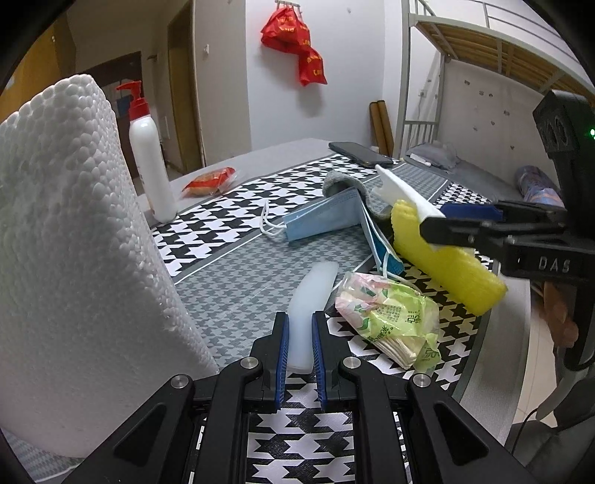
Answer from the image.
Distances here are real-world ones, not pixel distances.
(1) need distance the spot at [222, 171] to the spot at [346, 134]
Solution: Approximately 181.9 centimetres.
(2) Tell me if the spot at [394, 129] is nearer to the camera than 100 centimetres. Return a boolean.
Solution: false
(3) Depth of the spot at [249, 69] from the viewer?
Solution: Estimated at 93.8 centimetres.
